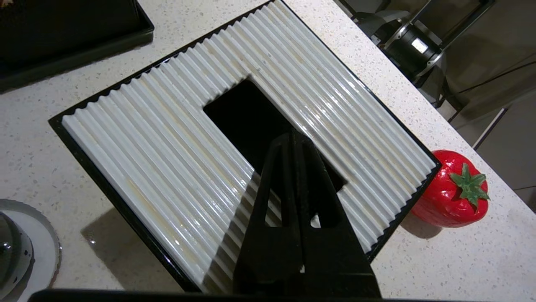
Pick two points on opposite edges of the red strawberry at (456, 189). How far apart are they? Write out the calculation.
Real size ≈ 7.1 cm
Endpoints: (443, 227), (468, 159)
Size in the image = √((468 − 443)² + (227 − 159)²) = 72 px
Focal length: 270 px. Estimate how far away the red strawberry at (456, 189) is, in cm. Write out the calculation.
Distance = focal length × real size / size in the image = 270 × 7.1 / 72 = 26.6 cm
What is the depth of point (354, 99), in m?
0.140
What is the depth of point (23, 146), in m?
0.232
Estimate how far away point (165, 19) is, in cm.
30.7
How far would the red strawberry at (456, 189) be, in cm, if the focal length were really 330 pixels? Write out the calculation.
Distance = focal length × real size / size in the image = 330 × 7.1 / 72 = 32.5 cm
